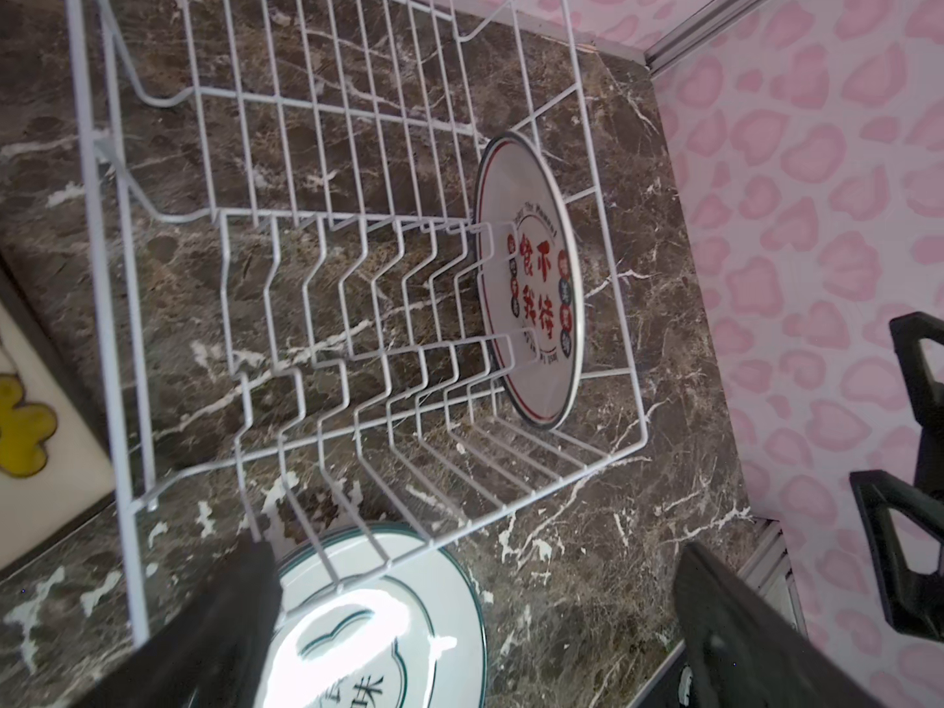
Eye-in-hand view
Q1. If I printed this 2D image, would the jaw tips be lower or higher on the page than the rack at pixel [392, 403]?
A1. In the 2D image, the jaw tips appear lower than the rack at pixel [392, 403].

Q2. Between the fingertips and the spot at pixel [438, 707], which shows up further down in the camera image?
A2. The spot at pixel [438, 707] is further down in the camera image.

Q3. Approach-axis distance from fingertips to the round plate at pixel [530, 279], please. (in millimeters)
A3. I'd say 248 mm.

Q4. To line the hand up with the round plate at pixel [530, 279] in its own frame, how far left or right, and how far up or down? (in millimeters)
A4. It's 42 mm right and 38 mm down.

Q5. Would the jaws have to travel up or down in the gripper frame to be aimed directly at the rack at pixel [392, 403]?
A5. Move the gripper down.

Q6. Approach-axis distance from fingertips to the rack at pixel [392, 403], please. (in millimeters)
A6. I'd say 225 mm.

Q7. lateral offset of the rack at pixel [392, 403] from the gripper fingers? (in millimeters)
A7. Should be 68 mm left.

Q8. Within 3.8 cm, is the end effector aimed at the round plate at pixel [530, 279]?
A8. No.

